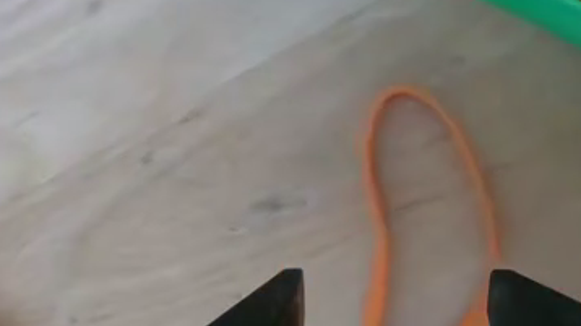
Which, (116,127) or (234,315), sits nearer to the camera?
(234,315)

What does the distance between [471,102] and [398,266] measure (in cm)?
4.4

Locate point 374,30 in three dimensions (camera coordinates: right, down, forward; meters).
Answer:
(0.019, -0.030, 0.119)

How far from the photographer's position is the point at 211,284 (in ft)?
0.460

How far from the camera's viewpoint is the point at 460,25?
0.115 meters

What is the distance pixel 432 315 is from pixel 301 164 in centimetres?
5.2

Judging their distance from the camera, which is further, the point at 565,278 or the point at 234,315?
the point at 565,278

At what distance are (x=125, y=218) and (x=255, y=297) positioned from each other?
63 millimetres

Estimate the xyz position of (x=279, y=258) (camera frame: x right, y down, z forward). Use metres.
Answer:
(-0.002, 0.025, 0.135)

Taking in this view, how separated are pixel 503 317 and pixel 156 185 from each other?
88mm

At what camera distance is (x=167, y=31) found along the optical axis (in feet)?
0.419

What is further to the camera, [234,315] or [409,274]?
[409,274]

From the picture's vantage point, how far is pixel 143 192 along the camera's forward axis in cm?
13.8

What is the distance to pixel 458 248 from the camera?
12.6 cm

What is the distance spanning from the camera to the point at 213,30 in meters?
0.126

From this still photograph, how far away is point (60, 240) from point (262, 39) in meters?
0.076

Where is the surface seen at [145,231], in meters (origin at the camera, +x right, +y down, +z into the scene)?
(-0.037, 0.018, 0.140)

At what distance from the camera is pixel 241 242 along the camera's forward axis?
0.446 feet

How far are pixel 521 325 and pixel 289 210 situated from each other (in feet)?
0.209

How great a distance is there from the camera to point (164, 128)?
0.437ft

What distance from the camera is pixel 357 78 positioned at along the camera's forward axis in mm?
122
